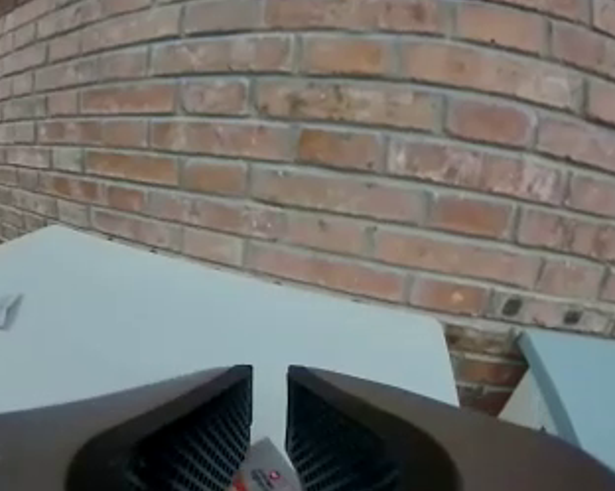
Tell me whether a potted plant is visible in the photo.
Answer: No, there is no potted plant in view.
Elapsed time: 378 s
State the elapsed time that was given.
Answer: 378 seconds
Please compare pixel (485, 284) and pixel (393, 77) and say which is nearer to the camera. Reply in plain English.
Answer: Of the two, pixel (485, 284) and pixel (393, 77), the one nearest the camera is pixel (393, 77).
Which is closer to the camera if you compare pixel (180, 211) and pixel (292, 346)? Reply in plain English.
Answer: When pixel (180, 211) and pixel (292, 346) are compared by distance to the camera, the closer is pixel (292, 346).
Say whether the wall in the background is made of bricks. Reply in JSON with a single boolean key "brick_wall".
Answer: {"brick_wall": true}
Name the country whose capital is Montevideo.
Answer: Uruguay
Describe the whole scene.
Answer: A wide brick wall with pale mortar fills the upper part of the view, above a large, plain white surface. Two dark, ridged gripper fingers reach in from the bottom edge, with a small, partly hidden item with red markings between them. A pale blue surface is partly visible at the right.
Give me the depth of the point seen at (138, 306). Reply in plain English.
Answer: Measured from the camera, the point seen at (138, 306) is 34.3 centimetres away.
